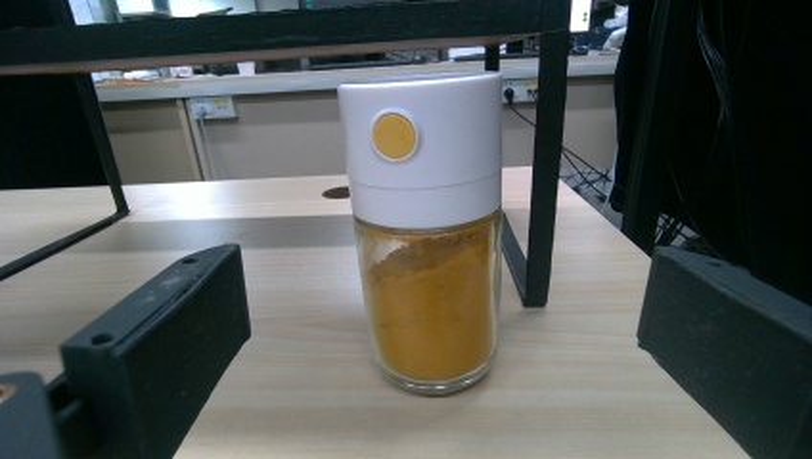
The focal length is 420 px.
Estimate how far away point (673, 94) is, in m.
1.07
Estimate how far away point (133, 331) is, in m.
0.06
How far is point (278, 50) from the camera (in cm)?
18.4
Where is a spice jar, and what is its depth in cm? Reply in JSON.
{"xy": [422, 121], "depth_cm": 12.3}
